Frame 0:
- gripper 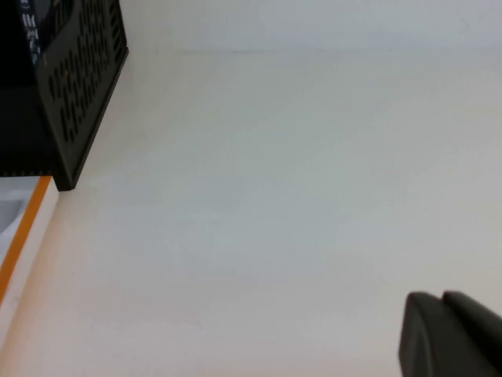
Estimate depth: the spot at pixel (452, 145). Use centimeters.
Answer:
44.7
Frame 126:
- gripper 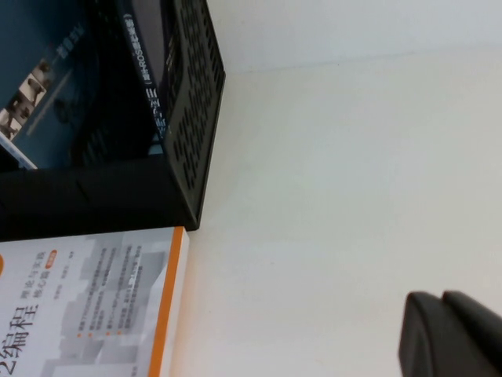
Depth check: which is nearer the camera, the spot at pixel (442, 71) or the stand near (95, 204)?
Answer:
stand near (95, 204)
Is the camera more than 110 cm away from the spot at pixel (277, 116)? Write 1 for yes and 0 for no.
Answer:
0
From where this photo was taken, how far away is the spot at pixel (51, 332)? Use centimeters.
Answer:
32.3
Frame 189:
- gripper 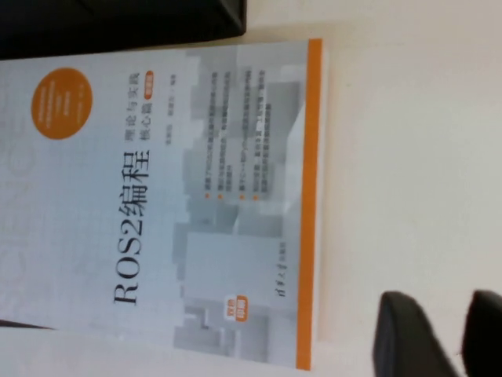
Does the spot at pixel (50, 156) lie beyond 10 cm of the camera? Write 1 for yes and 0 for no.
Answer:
1
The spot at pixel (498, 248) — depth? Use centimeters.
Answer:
21.9
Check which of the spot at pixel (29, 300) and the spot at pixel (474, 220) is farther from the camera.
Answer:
spot at pixel (29, 300)
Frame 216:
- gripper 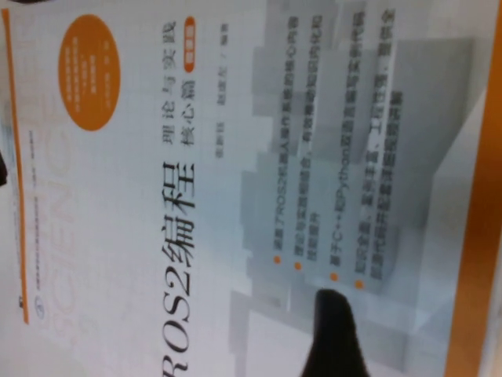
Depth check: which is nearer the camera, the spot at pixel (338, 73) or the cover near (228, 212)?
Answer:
spot at pixel (338, 73)
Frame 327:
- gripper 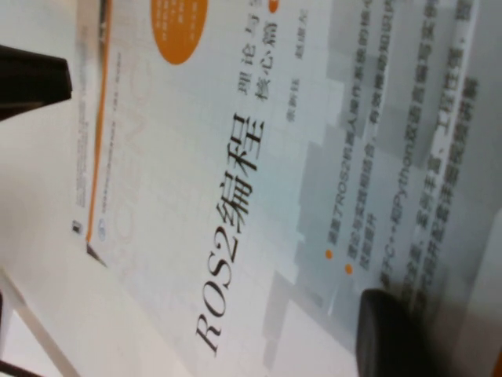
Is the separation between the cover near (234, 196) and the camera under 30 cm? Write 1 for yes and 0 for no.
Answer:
1
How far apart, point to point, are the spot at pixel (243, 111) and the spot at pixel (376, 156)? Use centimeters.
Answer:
5.3
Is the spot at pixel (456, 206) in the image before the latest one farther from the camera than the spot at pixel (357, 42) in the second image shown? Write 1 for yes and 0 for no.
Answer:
0
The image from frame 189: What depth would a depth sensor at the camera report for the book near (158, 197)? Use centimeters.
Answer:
23.9
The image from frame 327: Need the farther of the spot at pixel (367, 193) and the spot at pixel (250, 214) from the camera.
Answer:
spot at pixel (250, 214)
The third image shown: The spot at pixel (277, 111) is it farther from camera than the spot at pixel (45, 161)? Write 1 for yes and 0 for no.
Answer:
0
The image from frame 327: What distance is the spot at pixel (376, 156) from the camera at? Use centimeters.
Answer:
12.5
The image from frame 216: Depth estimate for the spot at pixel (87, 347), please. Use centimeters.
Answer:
21.1
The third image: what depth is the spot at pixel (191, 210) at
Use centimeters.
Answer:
23.2
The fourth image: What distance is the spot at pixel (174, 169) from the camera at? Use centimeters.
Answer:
15.4
